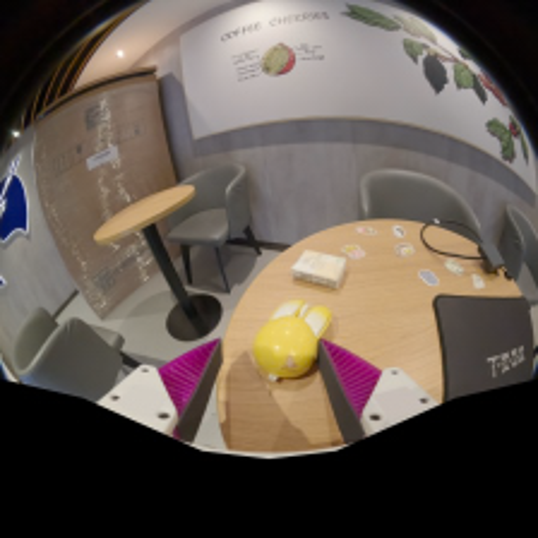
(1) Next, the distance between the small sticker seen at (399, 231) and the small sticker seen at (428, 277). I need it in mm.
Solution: 138
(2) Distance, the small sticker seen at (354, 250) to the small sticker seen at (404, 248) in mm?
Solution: 96
